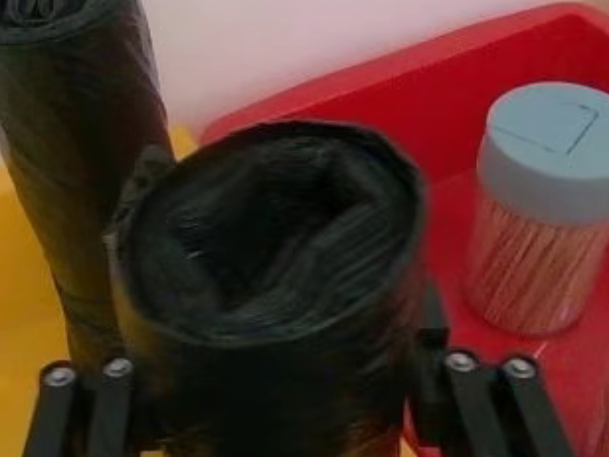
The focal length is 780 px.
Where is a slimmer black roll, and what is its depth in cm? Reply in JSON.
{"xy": [48, 18], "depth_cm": 17.3}
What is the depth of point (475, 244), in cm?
29.4
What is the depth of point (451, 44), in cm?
33.1
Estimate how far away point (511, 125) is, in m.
0.263
